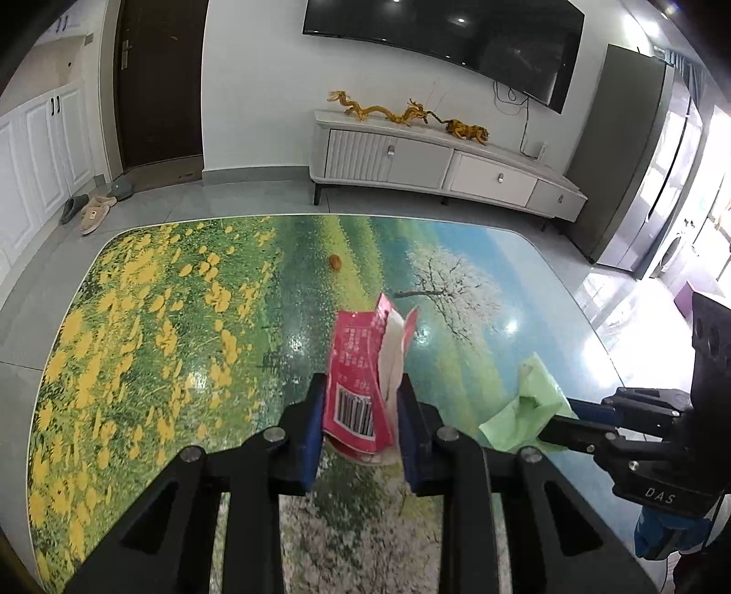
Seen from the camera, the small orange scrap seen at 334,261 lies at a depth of 0.26 metres.
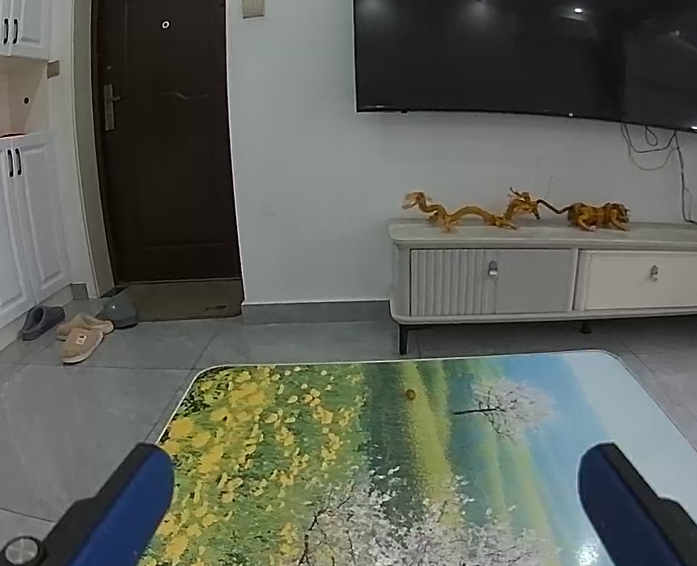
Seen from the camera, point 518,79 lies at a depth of 1.59 metres.
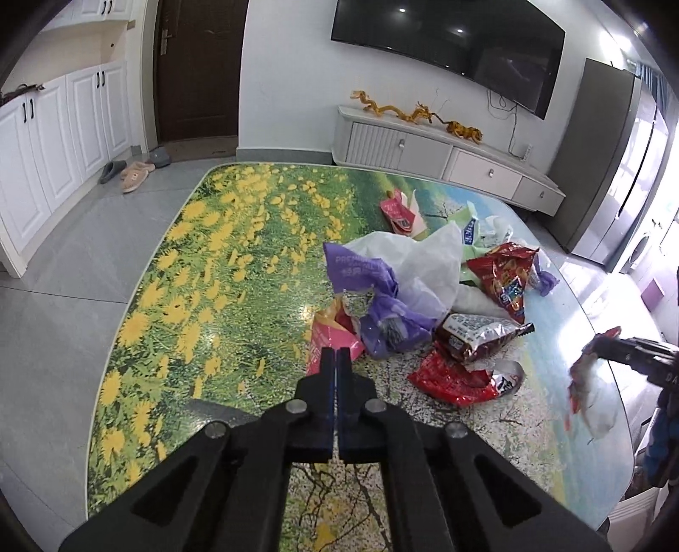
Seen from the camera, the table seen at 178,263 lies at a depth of 0.22 metres.
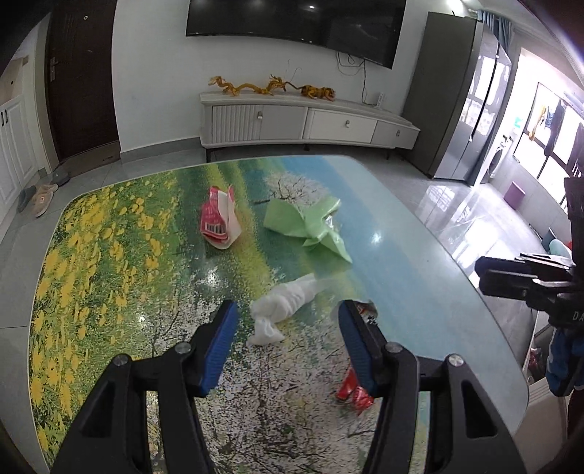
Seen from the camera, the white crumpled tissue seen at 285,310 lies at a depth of 0.17 metres.
